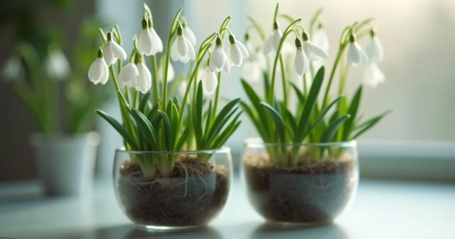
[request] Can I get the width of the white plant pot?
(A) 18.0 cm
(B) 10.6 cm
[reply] B
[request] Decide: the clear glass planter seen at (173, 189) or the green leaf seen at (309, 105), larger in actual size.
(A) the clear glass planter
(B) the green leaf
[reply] A
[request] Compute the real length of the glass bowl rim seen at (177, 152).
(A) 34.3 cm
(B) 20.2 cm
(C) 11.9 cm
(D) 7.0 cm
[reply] C
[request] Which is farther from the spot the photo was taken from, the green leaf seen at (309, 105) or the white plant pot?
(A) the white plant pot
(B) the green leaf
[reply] A
